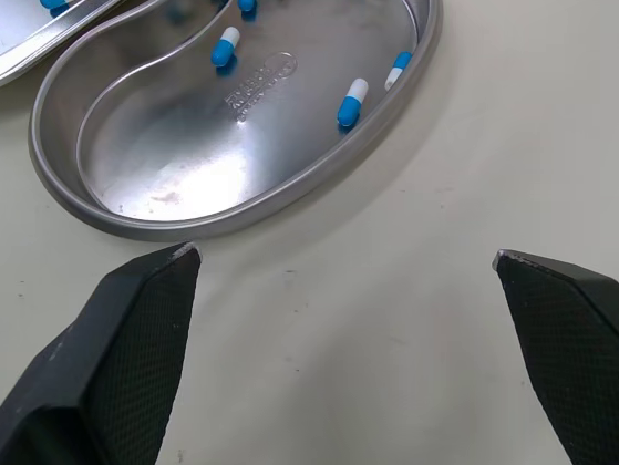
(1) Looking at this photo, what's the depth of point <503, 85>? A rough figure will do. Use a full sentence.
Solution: The range from the camera to point <503, 85> is 0.18 metres.
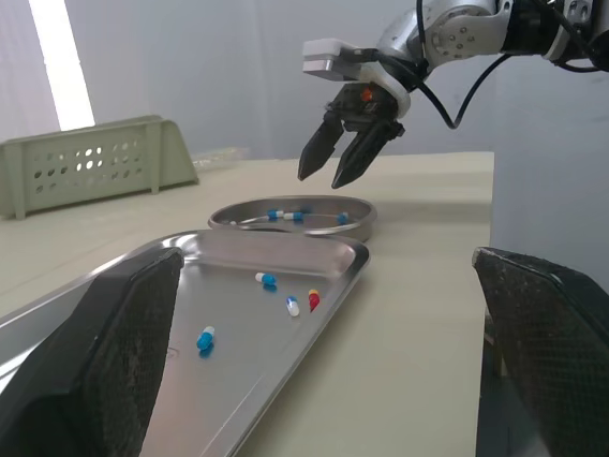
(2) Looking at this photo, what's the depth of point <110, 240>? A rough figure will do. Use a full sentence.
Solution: The range from the camera to point <110, 240> is 0.48 metres.
